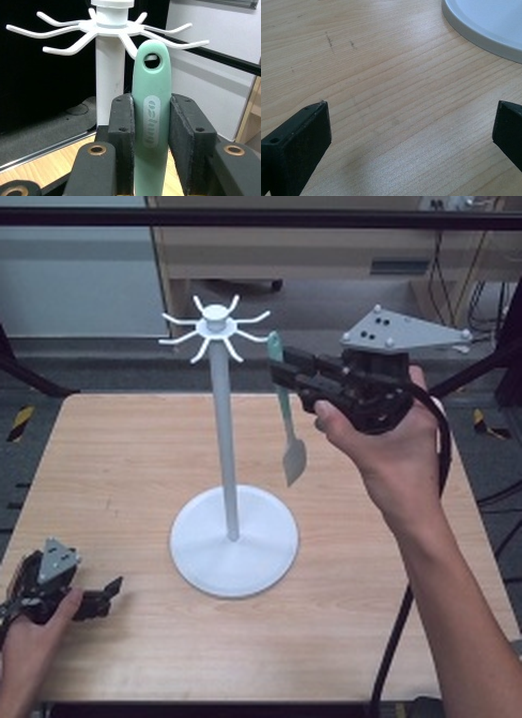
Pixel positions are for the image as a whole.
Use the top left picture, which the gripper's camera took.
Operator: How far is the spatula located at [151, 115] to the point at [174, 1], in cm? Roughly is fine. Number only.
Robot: 171
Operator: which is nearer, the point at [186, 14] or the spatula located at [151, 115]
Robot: spatula located at [151, 115]
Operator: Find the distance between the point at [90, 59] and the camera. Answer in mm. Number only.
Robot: 1628
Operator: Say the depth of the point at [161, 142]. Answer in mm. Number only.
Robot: 111
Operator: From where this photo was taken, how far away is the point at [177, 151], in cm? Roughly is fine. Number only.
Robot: 9
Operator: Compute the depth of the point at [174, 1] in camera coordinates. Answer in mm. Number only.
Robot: 1637
